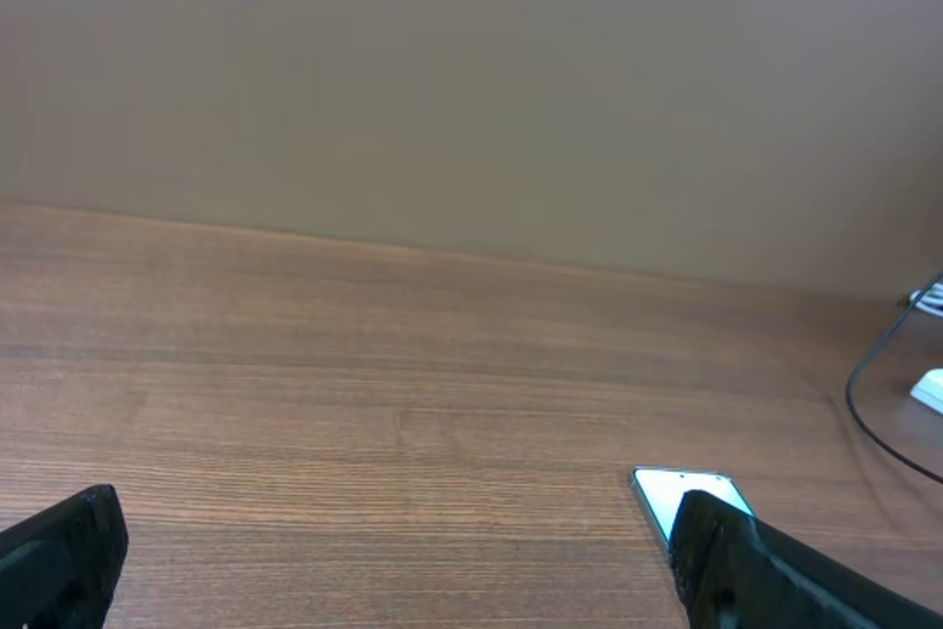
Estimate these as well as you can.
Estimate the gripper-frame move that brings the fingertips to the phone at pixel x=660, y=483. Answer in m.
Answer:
0.161 metres to the right, 0.180 metres down, 0.204 metres forward.
